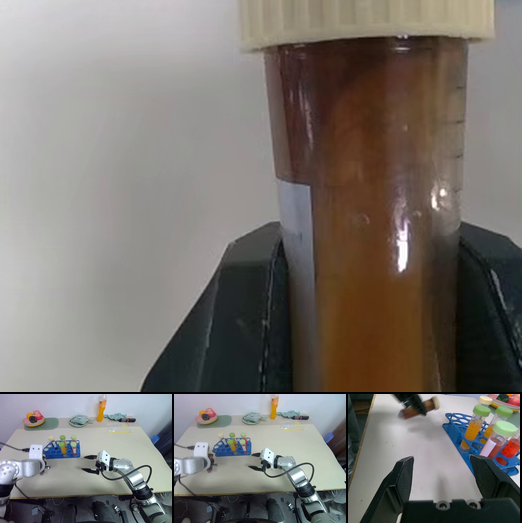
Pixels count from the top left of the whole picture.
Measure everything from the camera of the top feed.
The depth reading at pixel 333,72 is 2.9 inches.
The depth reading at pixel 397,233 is 2.9 inches.
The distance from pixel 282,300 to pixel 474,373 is 1.0 inches.
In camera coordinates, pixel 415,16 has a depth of 2.7 inches.
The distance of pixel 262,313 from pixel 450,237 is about 1.0 inches.
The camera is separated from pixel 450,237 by 3.1 inches.
